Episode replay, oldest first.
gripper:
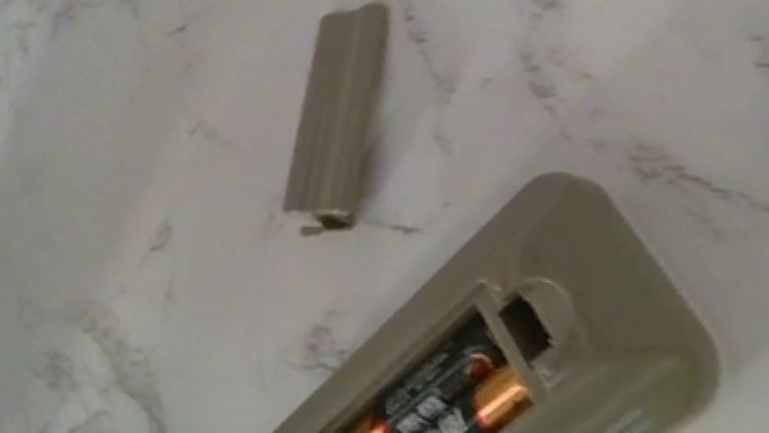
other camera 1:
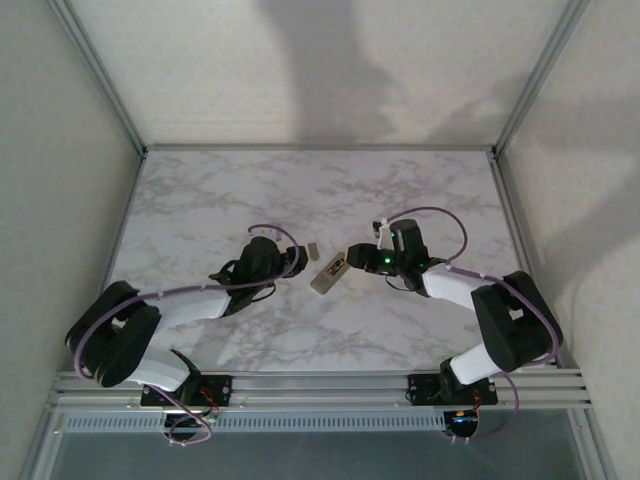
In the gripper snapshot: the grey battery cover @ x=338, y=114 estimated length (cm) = 5.8
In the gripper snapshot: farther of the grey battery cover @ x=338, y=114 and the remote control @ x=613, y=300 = grey battery cover
